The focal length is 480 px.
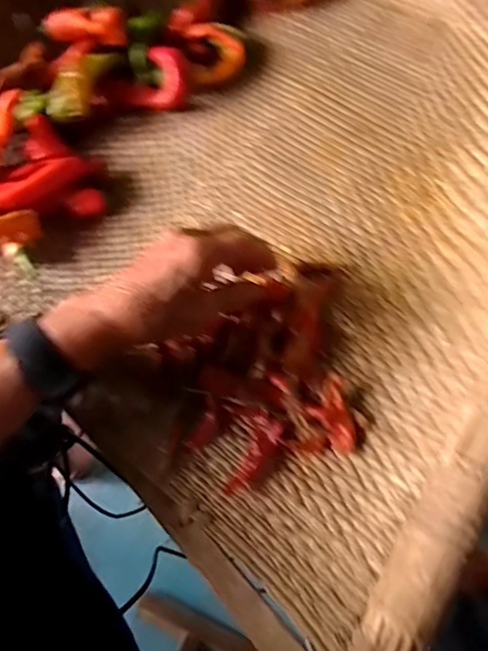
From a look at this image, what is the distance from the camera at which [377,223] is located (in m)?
0.44

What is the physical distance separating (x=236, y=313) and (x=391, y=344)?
13.0cm

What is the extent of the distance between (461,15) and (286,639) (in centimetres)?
60.3

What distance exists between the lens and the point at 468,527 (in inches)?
11.42

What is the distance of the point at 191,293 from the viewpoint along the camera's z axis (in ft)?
1.06

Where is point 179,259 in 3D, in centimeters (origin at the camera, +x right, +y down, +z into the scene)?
(-4.2, -4.3, 31.4)

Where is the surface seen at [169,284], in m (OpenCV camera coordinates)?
(-0.048, -0.027, 0.313)

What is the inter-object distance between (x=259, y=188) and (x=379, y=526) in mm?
304

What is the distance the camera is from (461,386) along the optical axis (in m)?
0.34

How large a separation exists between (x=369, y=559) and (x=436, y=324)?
181mm

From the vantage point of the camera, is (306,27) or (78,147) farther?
(306,27)

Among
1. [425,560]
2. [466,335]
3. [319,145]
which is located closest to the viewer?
[425,560]

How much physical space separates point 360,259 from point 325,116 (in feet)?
0.54

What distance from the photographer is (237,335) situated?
1.278ft

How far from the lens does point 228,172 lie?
466 millimetres

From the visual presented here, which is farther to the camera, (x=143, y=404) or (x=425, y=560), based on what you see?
(x=143, y=404)

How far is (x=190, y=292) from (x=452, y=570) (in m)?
0.23

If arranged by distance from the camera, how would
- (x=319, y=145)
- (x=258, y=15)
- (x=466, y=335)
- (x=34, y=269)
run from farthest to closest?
(x=258, y=15)
(x=319, y=145)
(x=34, y=269)
(x=466, y=335)

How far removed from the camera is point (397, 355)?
1.265 ft

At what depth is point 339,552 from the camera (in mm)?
327

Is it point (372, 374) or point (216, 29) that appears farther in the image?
point (216, 29)

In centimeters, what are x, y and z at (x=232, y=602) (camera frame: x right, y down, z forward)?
(-0.7, 18.4, 32.3)

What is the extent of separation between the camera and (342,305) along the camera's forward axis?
0.41 m
